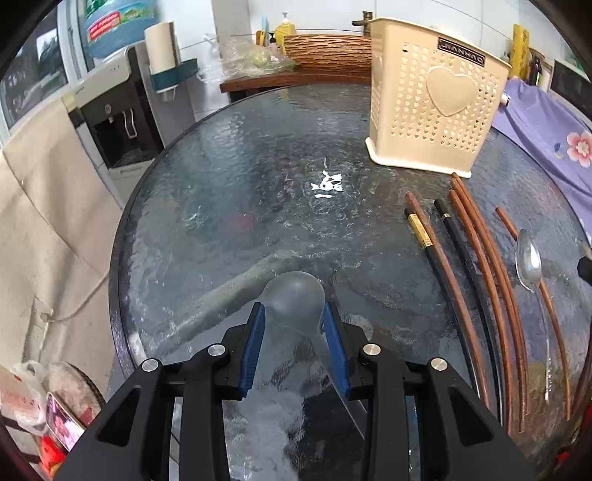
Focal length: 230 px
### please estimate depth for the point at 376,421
about 4.7 cm

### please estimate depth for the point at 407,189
about 19.4 cm

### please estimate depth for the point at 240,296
about 14.1 cm

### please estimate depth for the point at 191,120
about 73.2 cm

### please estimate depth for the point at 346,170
about 21.5 cm

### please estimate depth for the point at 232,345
about 8.4 cm

